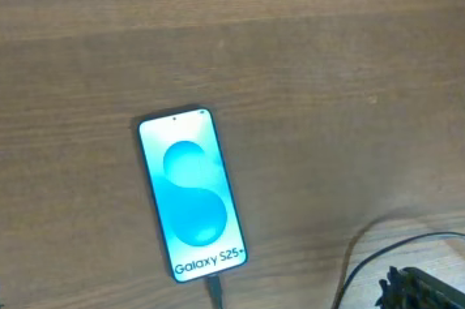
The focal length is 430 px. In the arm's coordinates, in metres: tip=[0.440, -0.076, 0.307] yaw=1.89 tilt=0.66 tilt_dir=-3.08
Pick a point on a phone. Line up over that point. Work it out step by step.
Phone: at (178, 136)
Spot straight below the gripper: (130, 230)
Offset right in the picture ≈ 0.042 m
Offset up in the picture ≈ 0.091 m
Picture right, in the arm's axes = (cos(yaw), sin(yaw)) = (cos(1.89), sin(1.89)) = (-0.314, 0.949)
Picture up, in the arm's axes = (-sin(yaw), cos(yaw)) = (-0.949, -0.314)
Move = offset right × picture right + offset up × picture up = 0.042 × (-0.314, 0.949) + 0.091 × (-0.949, -0.314) = (-0.100, 0.011) m
Goal = tip + move = (0.440, -0.076) + (-0.100, 0.011) = (0.340, -0.065) m
Distance to move = √((-0.100)² + 0.011²) = 0.101 m
Lined up before the move (within 0.02 m)? 0.101 ≥ 0.02, so no
